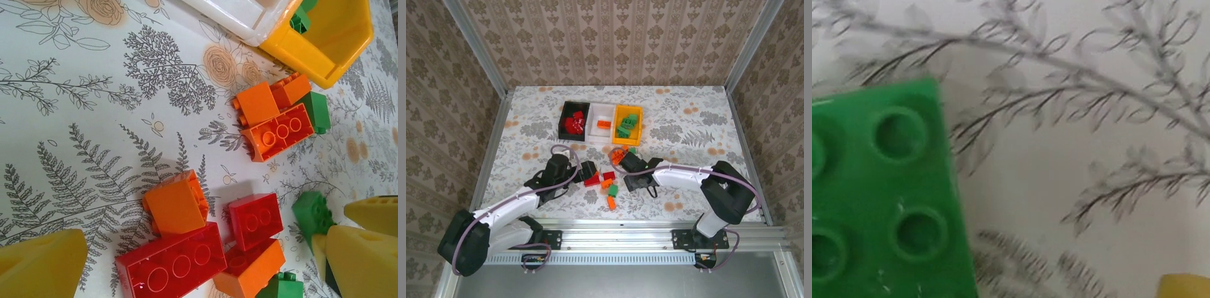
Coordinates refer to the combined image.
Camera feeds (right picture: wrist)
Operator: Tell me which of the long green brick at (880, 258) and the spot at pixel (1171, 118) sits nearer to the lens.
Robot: long green brick at (880, 258)
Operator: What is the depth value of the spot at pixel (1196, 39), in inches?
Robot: 4
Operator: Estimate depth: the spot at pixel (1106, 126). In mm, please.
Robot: 108
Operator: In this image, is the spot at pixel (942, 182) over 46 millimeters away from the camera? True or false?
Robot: true
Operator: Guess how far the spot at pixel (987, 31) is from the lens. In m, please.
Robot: 0.10
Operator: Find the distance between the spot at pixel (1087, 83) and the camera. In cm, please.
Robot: 11
